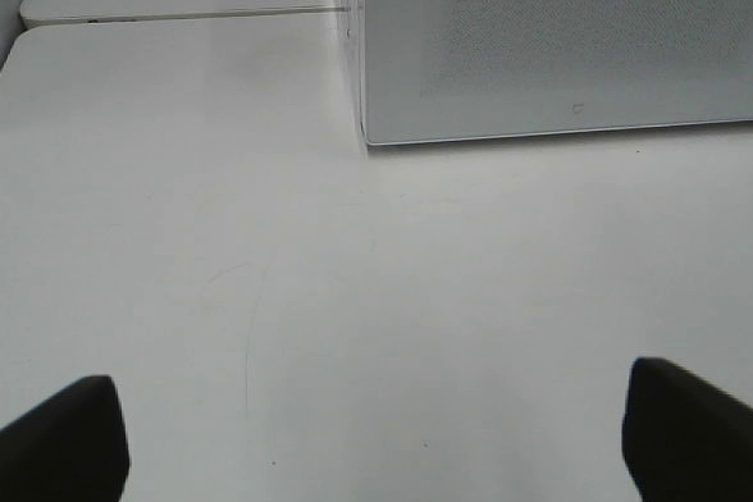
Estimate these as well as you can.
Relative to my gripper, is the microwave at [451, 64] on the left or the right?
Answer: From what I can see, right.
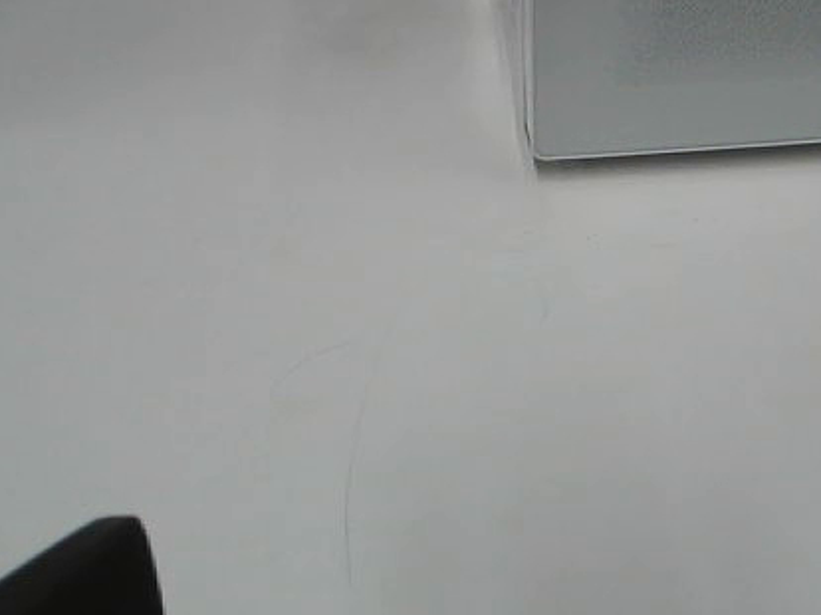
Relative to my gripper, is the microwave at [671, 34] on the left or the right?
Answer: From what I can see, right.
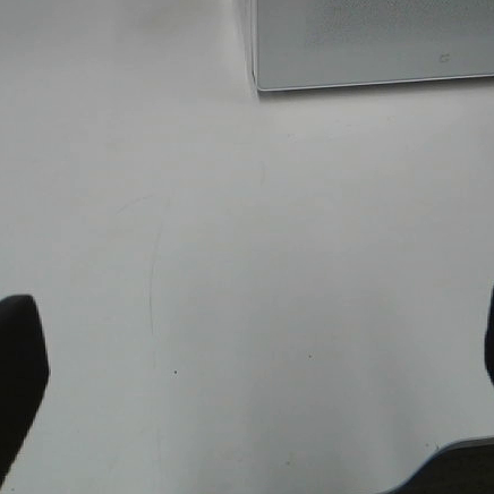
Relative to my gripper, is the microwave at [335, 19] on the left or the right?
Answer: From what I can see, right.
